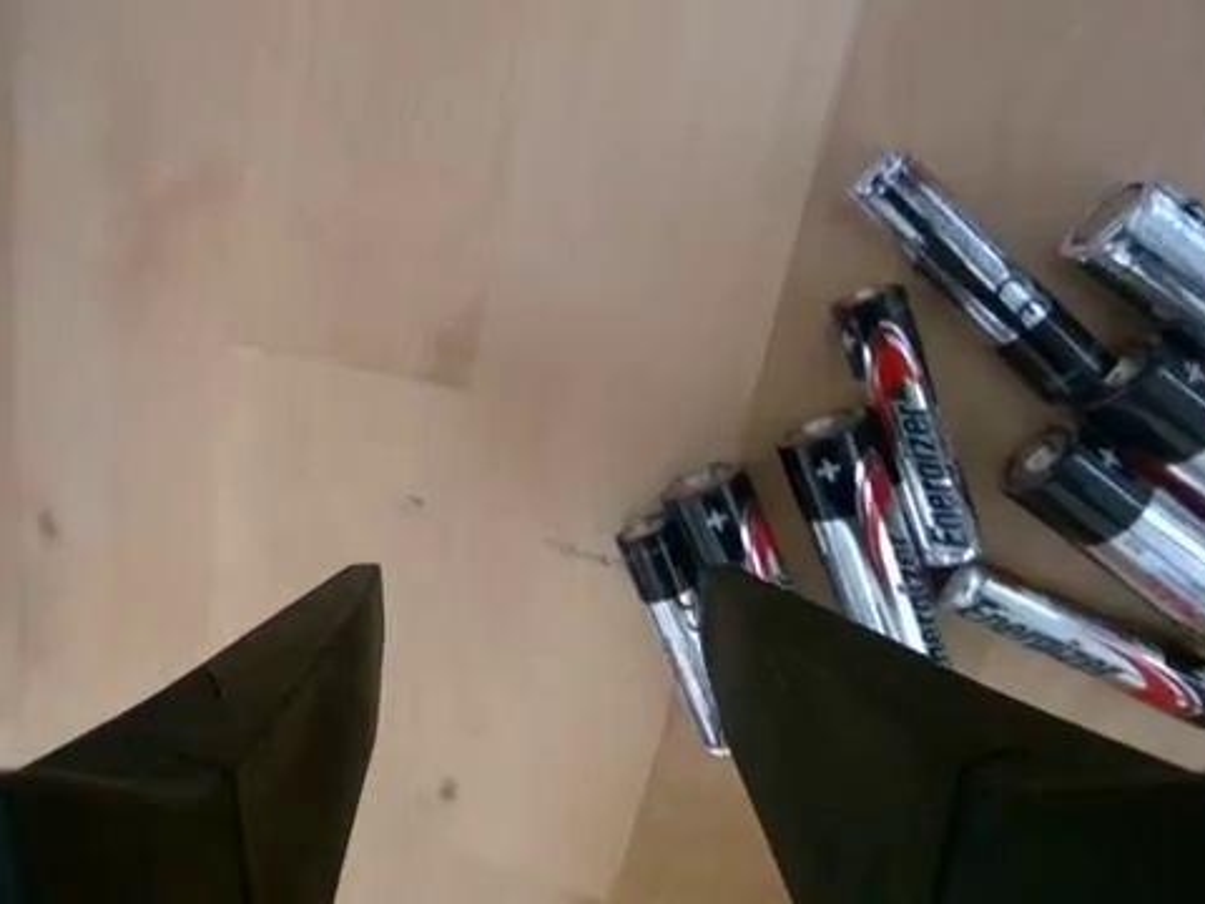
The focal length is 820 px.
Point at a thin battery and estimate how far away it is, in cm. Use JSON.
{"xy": [1050, 350], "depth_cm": 11.1}
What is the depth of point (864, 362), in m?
0.12
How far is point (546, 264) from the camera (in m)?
0.13
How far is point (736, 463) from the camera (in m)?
0.13
